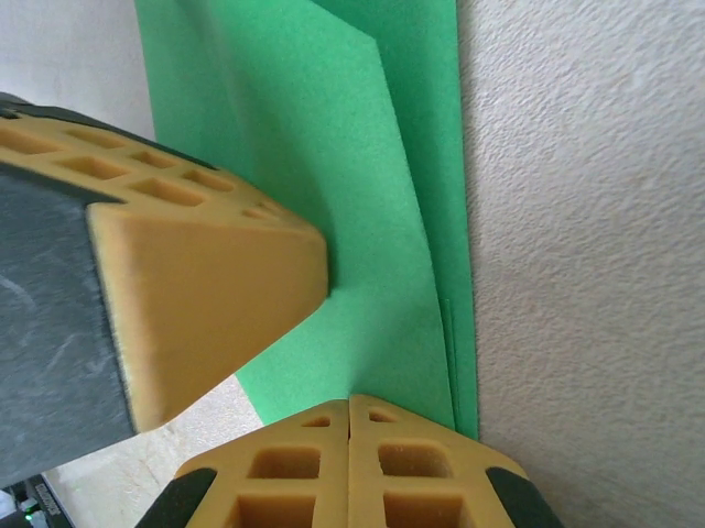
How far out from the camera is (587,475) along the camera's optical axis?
0.211ft

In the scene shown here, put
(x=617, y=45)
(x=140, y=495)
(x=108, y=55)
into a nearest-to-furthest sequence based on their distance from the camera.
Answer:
(x=617, y=45) < (x=108, y=55) < (x=140, y=495)

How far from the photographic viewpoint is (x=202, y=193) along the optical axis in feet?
0.246

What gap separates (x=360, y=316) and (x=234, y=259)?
0.030 meters

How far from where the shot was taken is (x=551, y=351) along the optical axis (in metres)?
0.064

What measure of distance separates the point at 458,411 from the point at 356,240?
0.118 ft

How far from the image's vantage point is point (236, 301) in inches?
2.71

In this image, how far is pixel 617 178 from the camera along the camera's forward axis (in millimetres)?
54

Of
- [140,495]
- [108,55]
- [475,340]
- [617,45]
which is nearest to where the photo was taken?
[617,45]

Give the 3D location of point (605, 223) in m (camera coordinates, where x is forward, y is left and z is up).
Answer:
(0.056, -0.033, 0.005)

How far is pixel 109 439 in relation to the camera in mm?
64

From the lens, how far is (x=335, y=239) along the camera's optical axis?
0.280 feet

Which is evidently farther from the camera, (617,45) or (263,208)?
(263,208)

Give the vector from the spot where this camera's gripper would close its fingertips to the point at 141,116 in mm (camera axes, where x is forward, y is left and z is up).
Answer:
(38, 64, 78)

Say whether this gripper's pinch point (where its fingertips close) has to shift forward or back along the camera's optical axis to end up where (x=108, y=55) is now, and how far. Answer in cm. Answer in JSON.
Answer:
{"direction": "forward", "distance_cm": 4.4}

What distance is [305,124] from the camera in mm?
84

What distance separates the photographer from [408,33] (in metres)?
0.067

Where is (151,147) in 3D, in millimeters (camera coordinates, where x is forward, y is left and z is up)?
(93, 43, 25)

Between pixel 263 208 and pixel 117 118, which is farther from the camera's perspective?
pixel 117 118

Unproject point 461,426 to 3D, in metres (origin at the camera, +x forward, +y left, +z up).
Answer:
(0.077, -0.020, -0.029)

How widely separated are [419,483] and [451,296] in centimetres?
2.9

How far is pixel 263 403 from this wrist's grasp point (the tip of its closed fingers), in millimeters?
34

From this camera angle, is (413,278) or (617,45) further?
(413,278)

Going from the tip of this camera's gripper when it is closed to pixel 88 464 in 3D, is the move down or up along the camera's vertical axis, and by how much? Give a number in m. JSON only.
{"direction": "down", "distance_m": 0.091}

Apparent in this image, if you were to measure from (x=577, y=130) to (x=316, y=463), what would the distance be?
64mm

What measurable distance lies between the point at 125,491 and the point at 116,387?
0.208m
